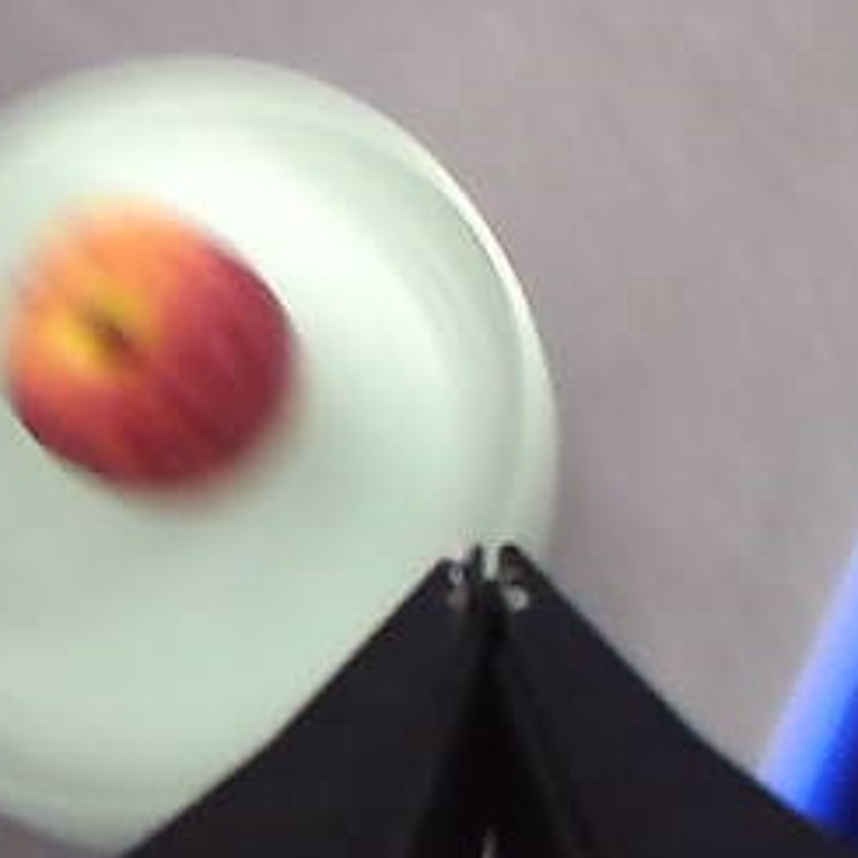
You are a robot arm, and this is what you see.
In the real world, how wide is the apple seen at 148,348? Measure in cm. approx. 7.5 cm
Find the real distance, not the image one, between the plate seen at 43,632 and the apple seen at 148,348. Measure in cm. approx. 9.6 cm
